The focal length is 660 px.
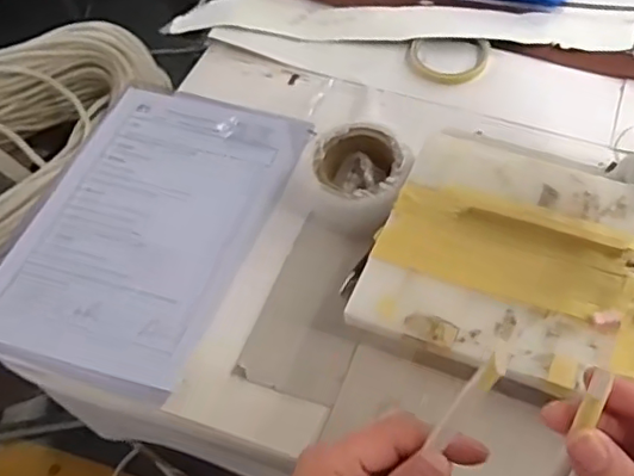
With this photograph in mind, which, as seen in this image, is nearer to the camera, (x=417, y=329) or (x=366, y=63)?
(x=417, y=329)

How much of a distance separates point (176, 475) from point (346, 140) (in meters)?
0.610

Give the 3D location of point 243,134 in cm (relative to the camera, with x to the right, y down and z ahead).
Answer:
(-7.3, -10.6, 69.8)

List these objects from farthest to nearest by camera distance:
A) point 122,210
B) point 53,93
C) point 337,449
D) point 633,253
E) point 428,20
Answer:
point 53,93 > point 428,20 > point 122,210 > point 633,253 > point 337,449

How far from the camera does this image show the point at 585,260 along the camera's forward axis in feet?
1.657

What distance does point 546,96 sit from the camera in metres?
0.685

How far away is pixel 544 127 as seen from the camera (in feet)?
2.186

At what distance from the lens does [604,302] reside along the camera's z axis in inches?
19.04

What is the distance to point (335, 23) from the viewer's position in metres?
0.770

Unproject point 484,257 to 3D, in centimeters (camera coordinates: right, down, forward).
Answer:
(13.6, 1.6, 52.7)

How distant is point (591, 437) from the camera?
262mm

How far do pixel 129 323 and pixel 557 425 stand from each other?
16.41 inches

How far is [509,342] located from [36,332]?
1.304 ft

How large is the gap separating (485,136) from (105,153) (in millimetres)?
381

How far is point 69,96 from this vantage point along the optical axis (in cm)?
105.2

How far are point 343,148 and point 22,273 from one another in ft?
0.997

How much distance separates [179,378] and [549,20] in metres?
0.539

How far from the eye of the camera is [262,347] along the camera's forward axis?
0.574 meters

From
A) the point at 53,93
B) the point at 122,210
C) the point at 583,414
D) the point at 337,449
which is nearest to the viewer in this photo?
the point at 583,414

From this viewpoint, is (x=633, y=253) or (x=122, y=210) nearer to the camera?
(x=633, y=253)

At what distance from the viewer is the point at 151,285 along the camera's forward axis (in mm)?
622

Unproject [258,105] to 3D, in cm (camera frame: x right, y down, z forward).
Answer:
(-6.0, -14.1, 72.0)

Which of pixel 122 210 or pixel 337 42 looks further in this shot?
pixel 337 42
